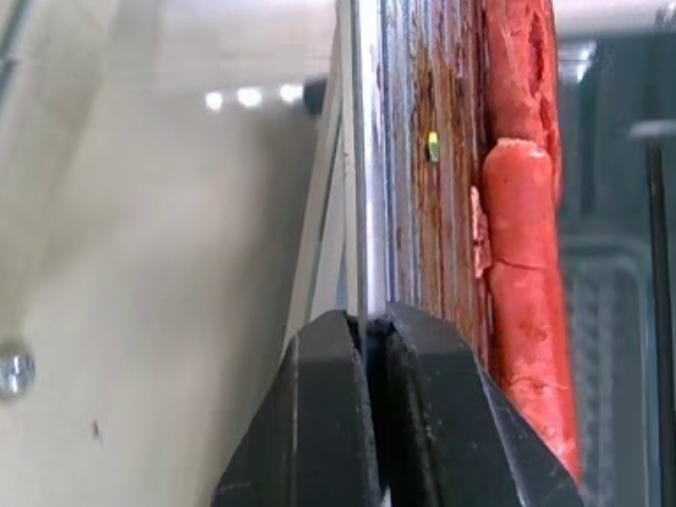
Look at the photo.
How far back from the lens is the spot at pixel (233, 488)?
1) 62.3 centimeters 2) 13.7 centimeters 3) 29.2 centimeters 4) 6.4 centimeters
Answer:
4
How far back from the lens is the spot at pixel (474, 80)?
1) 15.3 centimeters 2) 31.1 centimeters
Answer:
1
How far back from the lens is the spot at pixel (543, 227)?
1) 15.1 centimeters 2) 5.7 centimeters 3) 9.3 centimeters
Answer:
1
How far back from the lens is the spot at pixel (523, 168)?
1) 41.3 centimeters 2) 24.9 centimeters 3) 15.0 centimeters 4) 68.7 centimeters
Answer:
3
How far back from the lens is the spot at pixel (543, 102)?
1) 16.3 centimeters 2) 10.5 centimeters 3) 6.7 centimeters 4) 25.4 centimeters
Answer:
1
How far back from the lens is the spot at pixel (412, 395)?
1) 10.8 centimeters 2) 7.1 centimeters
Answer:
2
